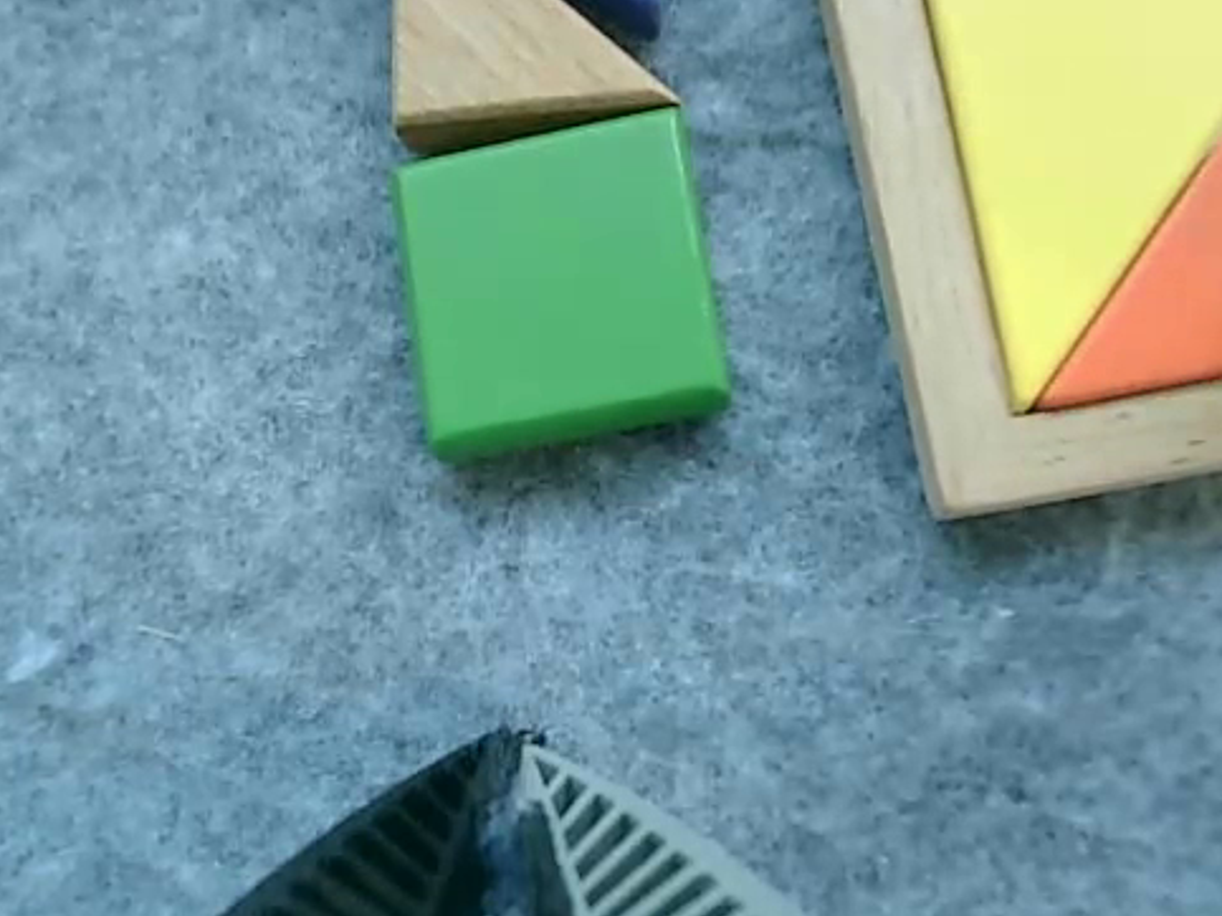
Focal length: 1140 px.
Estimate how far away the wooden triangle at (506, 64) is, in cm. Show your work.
Physical size ≈ 2.9 cm
Endpoints: (393, 64), (641, 64)
Size in pixels = 641 - 393 = 248 px
Depth = focal length · physical size / size in pixels = 1140 · 2.9 / 248 = 13.3 cm
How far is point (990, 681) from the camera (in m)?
0.127
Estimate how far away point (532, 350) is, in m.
0.129
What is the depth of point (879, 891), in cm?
12.6
